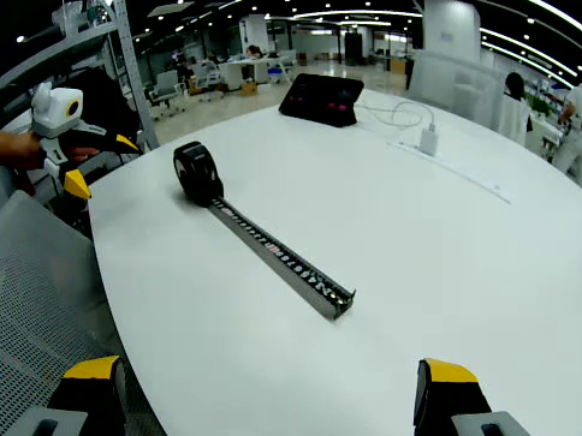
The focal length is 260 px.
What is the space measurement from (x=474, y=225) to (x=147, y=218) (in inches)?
18.91

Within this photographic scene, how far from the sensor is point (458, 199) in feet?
1.120

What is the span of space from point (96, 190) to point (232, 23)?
610.2cm

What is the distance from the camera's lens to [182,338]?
0.641 ft

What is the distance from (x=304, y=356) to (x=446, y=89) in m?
1.185

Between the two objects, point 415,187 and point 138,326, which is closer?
point 138,326

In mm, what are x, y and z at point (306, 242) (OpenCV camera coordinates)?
(17, 27, 284)

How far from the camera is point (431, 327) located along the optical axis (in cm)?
19.6

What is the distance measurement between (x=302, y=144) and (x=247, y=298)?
13.29 inches

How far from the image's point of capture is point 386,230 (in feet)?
0.966

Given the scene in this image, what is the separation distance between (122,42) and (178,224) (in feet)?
3.001

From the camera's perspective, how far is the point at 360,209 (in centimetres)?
32.5

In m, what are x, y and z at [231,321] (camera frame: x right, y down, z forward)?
(-0.053, 0.093, 0.211)

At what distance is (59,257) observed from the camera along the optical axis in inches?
9.28

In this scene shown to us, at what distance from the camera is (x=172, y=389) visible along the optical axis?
0.514 ft

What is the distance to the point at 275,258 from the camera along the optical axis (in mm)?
262

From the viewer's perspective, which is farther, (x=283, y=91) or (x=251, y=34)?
(x=251, y=34)

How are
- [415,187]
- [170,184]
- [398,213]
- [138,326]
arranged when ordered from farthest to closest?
[170,184]
[415,187]
[398,213]
[138,326]

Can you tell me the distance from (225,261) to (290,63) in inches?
187.75

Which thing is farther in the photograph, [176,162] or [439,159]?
[439,159]

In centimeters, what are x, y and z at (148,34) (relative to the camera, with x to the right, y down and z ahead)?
(-291.9, -406.3, 377.0)

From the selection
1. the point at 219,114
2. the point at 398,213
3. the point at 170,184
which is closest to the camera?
the point at 398,213

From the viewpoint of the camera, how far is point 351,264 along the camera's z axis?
25.7cm
